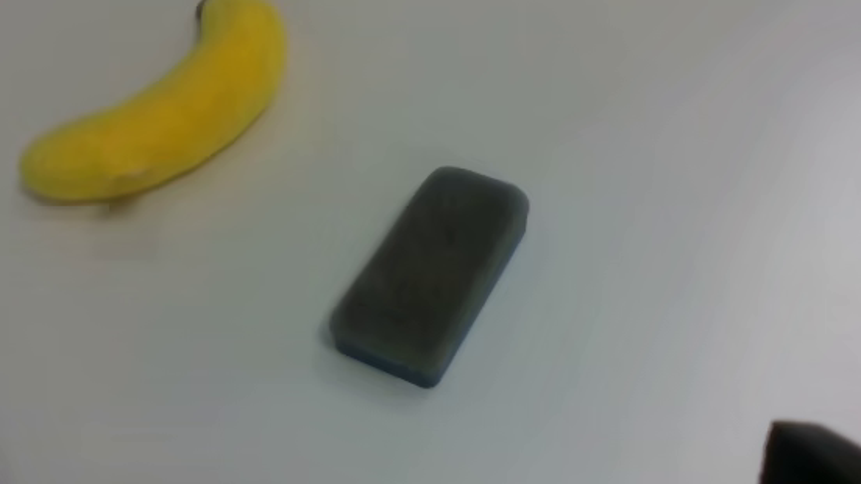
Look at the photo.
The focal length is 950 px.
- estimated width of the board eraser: 0.056 m
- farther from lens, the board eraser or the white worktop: the white worktop
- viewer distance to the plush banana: 0.489 m
